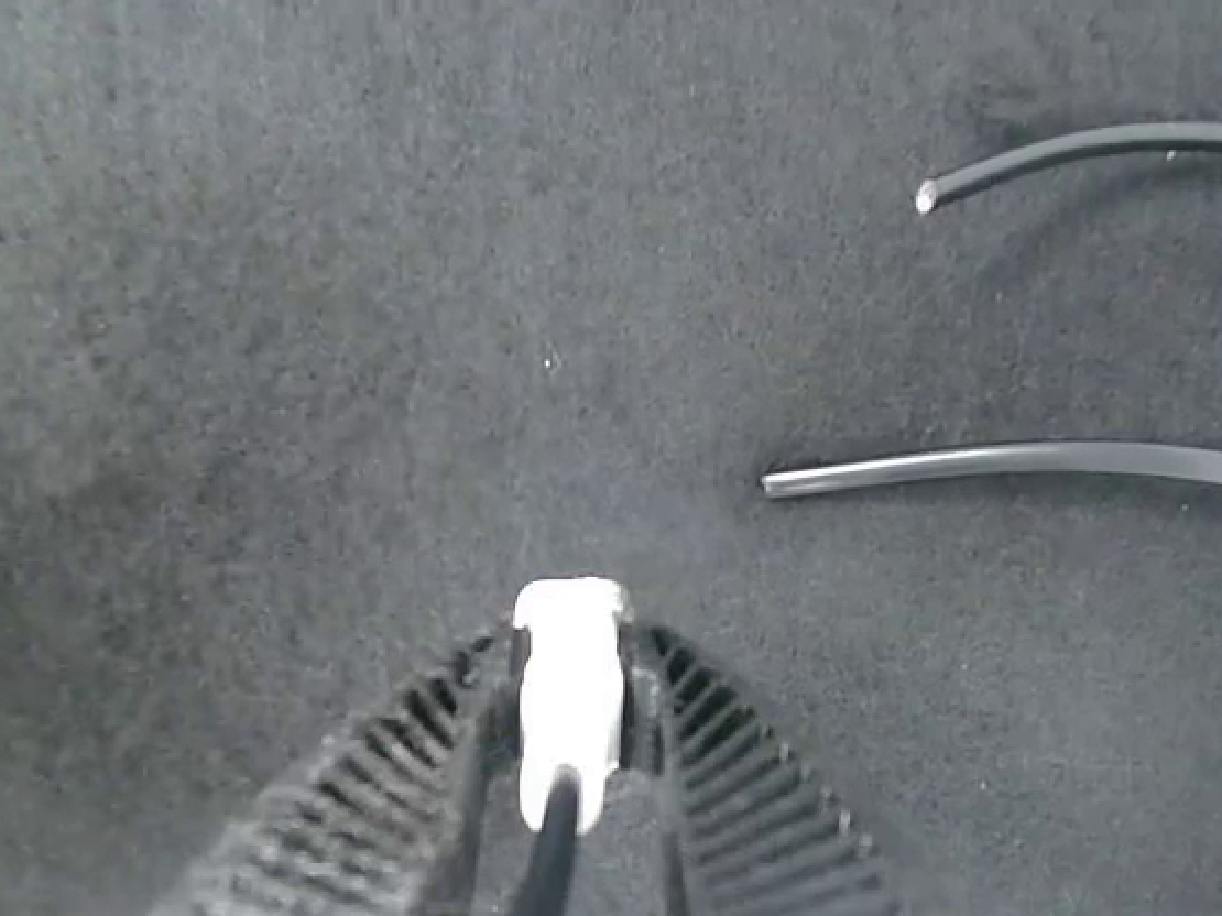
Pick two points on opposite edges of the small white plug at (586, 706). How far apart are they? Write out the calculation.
Actual size ≈ 1.2 cm
Edges: (520, 703), (622, 708)
Apparent size = √((622 - 520)² + (708 - 703)²) = 102 px
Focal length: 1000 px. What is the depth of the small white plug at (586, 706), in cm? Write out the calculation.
Depth = focal length × actual size / apparent size = 1000 × 1.2 / 102 = 11.8 cm
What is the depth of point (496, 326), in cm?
17.2
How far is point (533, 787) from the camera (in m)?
0.115
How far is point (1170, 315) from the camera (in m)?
0.165
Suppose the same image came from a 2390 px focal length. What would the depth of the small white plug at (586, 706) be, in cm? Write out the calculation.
Depth = focal length × actual size / apparent size = 2390 × 1.2 / 102 = 28.1 cm
